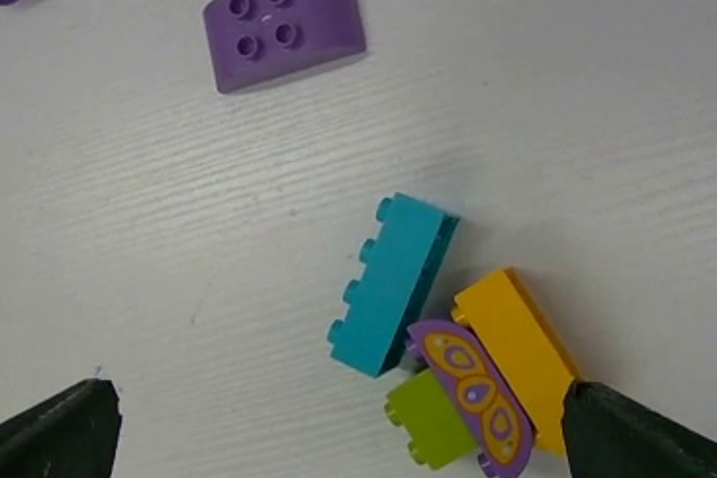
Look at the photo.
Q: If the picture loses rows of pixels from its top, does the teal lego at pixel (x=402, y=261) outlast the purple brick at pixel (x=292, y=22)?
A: yes
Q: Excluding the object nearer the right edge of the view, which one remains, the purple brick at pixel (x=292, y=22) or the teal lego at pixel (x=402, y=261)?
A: the purple brick
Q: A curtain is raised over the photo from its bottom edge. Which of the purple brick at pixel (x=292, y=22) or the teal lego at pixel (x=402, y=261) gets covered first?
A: the teal lego
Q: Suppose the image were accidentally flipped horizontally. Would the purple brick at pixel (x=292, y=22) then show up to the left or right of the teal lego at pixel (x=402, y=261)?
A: right
